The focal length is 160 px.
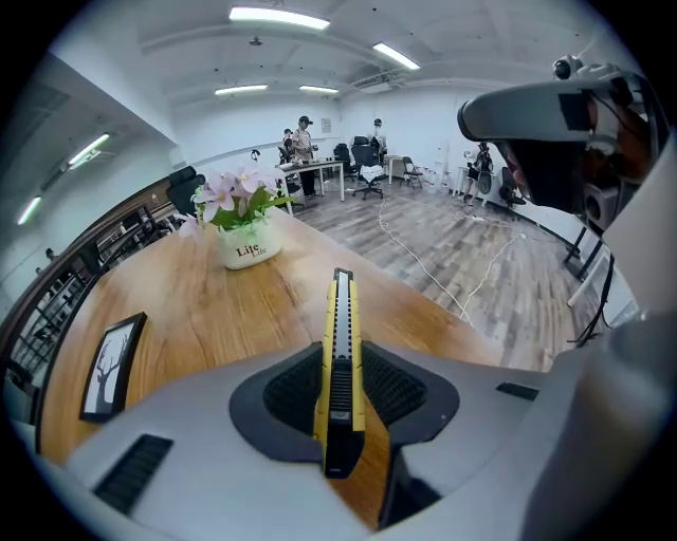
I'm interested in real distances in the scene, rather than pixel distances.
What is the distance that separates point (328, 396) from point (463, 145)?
5.083 meters

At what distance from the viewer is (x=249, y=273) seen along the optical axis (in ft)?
0.890

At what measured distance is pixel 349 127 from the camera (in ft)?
14.889

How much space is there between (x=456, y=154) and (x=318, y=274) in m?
4.924

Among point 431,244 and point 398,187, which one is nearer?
point 431,244

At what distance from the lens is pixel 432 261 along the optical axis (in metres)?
1.464

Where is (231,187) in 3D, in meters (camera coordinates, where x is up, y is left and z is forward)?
(0.108, 0.142, 0.175)

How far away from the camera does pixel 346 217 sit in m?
2.399

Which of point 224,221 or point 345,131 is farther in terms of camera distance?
point 345,131

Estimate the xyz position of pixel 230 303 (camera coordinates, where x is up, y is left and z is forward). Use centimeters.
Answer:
(-5.3, 16.6, 21.5)

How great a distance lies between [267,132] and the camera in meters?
3.816

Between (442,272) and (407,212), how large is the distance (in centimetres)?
148.2

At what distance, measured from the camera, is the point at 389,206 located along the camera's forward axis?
2707 mm

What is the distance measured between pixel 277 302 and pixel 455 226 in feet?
8.801

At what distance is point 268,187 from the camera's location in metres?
0.212

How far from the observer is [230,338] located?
6.73 inches

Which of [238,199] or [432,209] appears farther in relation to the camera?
[432,209]
